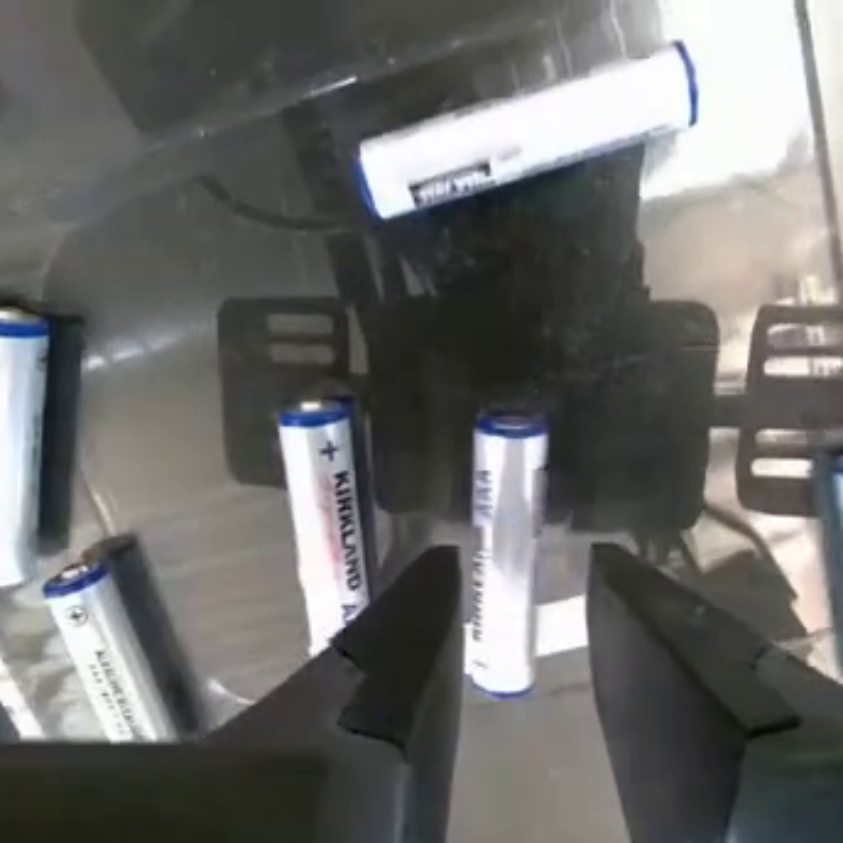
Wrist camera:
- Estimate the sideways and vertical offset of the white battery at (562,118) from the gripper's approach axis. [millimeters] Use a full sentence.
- The sideways and vertical offset from the gripper's axis to the white battery at (562,118) is 4 mm to the right and 59 mm up.
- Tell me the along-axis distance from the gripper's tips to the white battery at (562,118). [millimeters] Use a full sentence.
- Ignoring sideways offset, the white battery at (562,118) is ahead of the fingertips along the tool axis by 8 mm.
